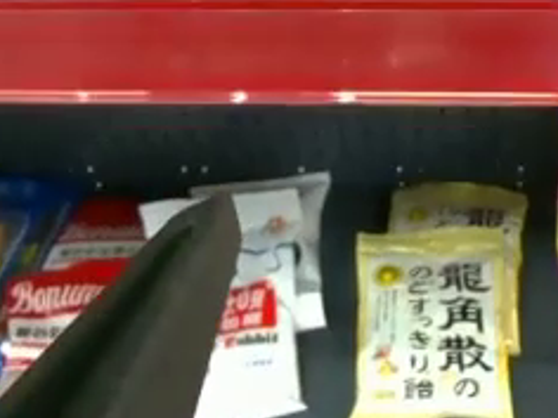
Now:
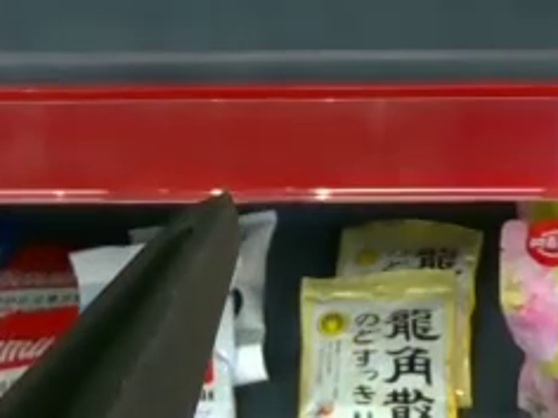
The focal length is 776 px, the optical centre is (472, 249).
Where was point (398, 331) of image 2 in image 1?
[450, 283]
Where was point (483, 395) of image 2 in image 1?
[531, 345]
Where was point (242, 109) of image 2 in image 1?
[376, 21]
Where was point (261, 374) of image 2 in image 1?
[320, 321]
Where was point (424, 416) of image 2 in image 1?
[476, 361]
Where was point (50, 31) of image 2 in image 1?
out of view
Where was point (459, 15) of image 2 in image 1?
out of view
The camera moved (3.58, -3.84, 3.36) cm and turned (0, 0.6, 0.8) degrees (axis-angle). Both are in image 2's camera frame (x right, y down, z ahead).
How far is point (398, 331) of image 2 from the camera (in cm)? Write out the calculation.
Same point in image 1: (450, 283)
Lens distortion: small
Corrected for the turn = (450, 283) rotated by (0, -0.6, -0.8) degrees = (442, 283)
Shift in y = 283 − 331 = -48 px
Pixels from centre = 283 − 249 = 34 px
Depth = (focal length × move down − pixels from centre × move ahead) / shift = (776 × (-3.84) − 34 × 3.36) / (-48) = (-2979.84 − 114.24) / (-48) = -3094.08 / (-48) = 64.5 cm
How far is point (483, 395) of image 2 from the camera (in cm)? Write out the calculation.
Same point in image 1: (531, 345)
Lens distortion: small
Corrected for the turn = (531, 345) rotated by (0, -0.6, -0.8) degrees = (524, 344)
Shift in y = 344 − 395 = -51 px
Pixels from centre = 344 − 249 = 95 px
Depth = (focal length × move down − pixels from centre × move ahead) / shift = (776 × (-3.84) − 95 × 3.36) / (-51) = (-2979.84 − 319.2) / (-51) = -3299.04 / (-51) = 64.7 cm
